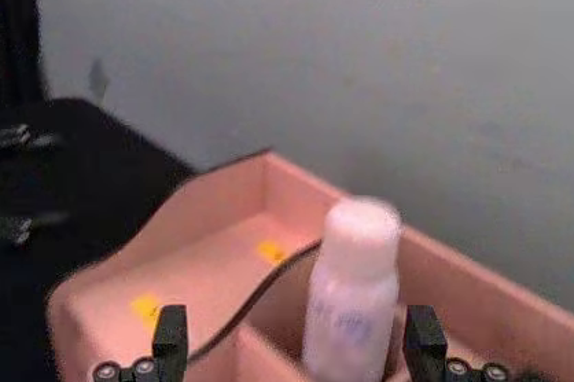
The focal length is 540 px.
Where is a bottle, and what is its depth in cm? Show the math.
Location: (354, 285)
Edges: (309, 293), (394, 307)
Span in the image = √((394 - 309)² + (307 - 293)²) = 86 px
Physical span ≈ 4.2 cm
Depth = focal length × physical span / span in the image = 540 × 4.2 / 86 = 26.4 cm
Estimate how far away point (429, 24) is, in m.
0.396
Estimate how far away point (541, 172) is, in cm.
36.6
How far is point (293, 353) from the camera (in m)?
0.353
